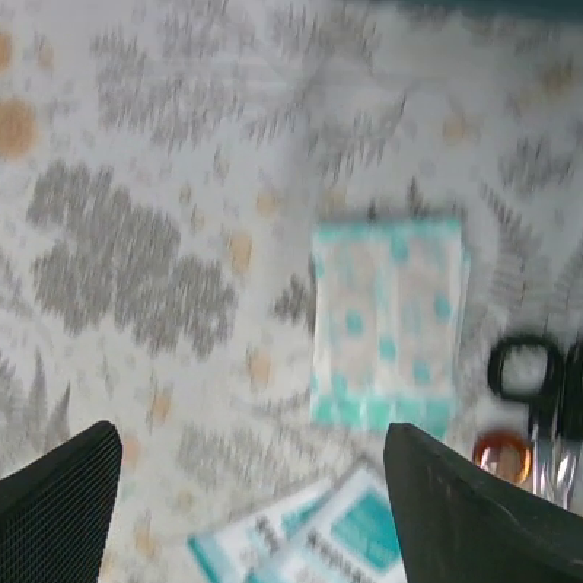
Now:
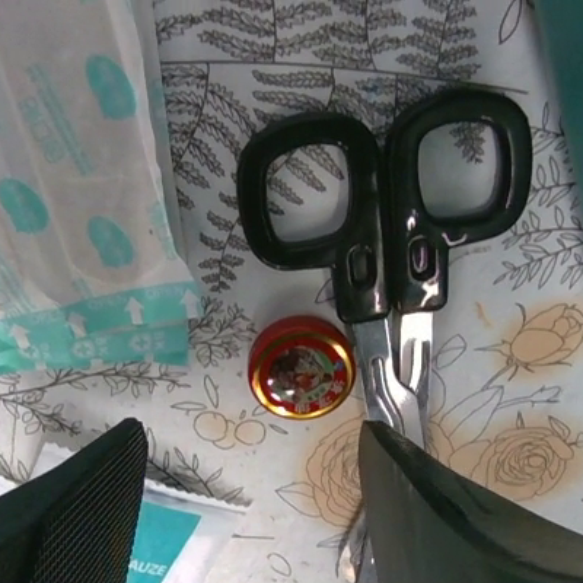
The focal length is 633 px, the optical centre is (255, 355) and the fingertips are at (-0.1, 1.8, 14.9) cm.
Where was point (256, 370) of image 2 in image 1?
[477, 451]
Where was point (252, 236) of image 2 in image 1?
[491, 384]
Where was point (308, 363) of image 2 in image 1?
[507, 453]
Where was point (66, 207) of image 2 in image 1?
[405, 354]
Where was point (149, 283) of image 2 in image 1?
[434, 396]
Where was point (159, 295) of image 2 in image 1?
[438, 403]
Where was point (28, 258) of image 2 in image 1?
[381, 372]
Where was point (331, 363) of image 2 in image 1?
[520, 456]
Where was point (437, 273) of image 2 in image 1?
out of view
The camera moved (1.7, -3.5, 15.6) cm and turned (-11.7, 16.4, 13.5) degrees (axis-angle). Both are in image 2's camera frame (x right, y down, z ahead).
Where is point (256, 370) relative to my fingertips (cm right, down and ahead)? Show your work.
In image 1: (477, 451)
Lens distortion: small
Corrected for the turn = (477, 451) rotated by (11.7, -16.4, -13.5) degrees = (288, 289)
Parallax in y = 289 - 370 = -81 px
Pixels from centre = 289 - 355 = -66 px
Depth = (focal length · move down - pixels from centre · move ahead) / parallax = (633 · (-3.5) - (-66) · 15.6) / (-81) = (-2215.5 - (-1029.6)) / (-81) = -1185.9 / (-81) = 14.6 cm
Right of the camera = (x - centre x) · depth / focal length = (256 - 255) · 14.6 / 633 = 0.0 cm
Down from the camera = (y - centre y) · depth / focal length = (370 - 355) · 14.6 / 633 = 0.3 cm
From the fingertips = (right, down, depth) - fingertips = (0.0, 0.3, 14.6) - (-0.1, 1.8, 14.9) = (0.1, -1.5, -0.3) cm
Between the fingers? maybe
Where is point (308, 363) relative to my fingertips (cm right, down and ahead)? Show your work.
In image 1: (507, 453)
Lens distortion: small
Corrected for the turn = (507, 453) rotated by (11.7, -16.4, -13.5) degrees = (314, 284)
Parallax in y = 284 - 363 = -79 px
Pixels from centre = 284 - 355 = -71 px
Depth = (focal length · move down - pixels from centre · move ahead) / parallax = (633 · (-3.5) - (-71) · 15.6) / (-79) = (-2215.5 - (-1107.6)) / (-79) = -1107.9 / (-79) = 14.0 cm
Right of the camera = (x - centre x) · depth / focal length = (308 - 255) · 14.0 / 633 = 1.2 cm
Down from the camera = (y - centre y) · depth / focal length = (363 - 355) · 14.0 / 633 = 0.2 cm
From the fingertips = (right, down, depth) - fingertips = (1.2, 0.2, 14.0) - (-0.1, 1.8, 14.9) = (1.3, -1.6, -0.9) cm
Between the fingers? maybe
